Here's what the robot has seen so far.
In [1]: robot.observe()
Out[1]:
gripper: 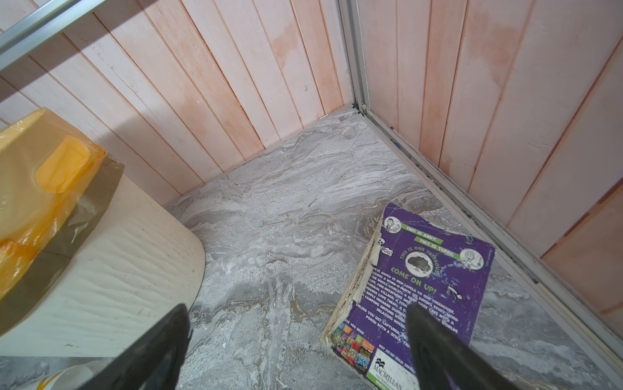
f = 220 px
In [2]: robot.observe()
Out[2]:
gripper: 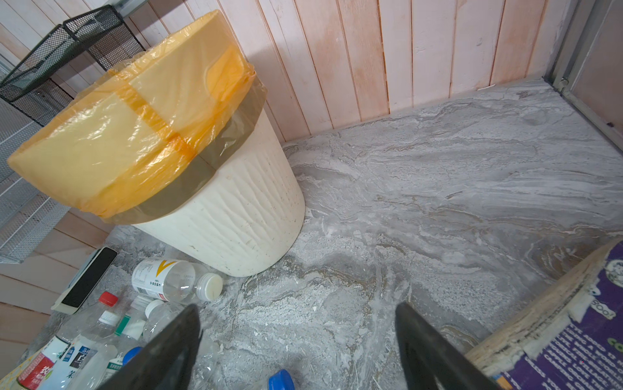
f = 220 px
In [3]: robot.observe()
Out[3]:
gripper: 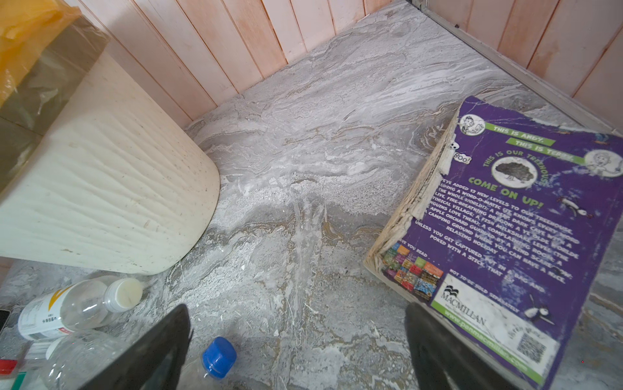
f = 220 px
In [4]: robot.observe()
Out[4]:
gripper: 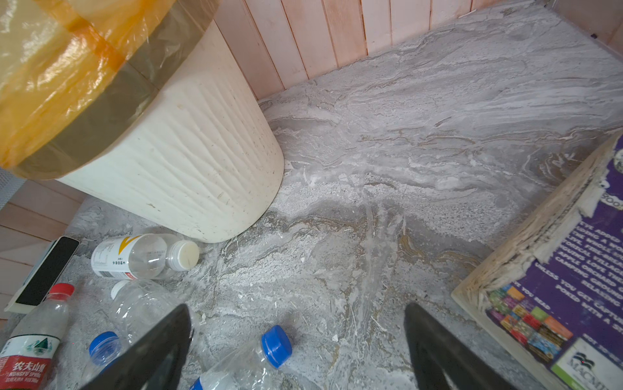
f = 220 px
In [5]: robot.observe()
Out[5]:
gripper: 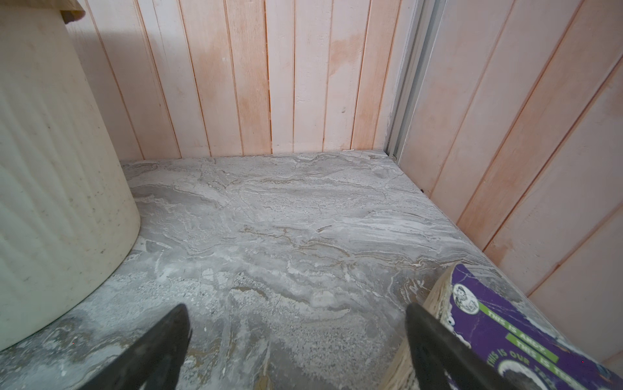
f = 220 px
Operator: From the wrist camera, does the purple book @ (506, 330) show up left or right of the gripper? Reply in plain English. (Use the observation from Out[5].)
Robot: To grasp the purple book @ (506, 330), the jaws have to slide right.
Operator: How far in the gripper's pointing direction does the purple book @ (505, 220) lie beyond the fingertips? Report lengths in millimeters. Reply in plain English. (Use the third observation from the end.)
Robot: Moving straight along its axis, the tool tip reaches the level of the purple book @ (505, 220) after 82 mm.
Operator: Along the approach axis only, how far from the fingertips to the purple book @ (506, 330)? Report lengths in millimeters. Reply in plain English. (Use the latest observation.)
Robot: The axial distance from the jaws to the purple book @ (506, 330) is 42 mm.
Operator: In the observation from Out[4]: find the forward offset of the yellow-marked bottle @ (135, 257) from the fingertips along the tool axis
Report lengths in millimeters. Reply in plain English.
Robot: Only counting the approach direction, the yellow-marked bottle @ (135, 257) is forward of the fingertip plane by 185 mm.
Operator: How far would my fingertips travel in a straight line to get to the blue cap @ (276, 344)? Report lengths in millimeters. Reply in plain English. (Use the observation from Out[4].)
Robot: The distance separating the blue cap @ (276, 344) from the fingertips is 142 mm.
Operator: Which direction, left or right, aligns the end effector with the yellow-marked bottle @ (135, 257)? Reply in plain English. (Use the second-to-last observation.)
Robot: With the gripper as reference, the yellow-marked bottle @ (135, 257) sits to the left.
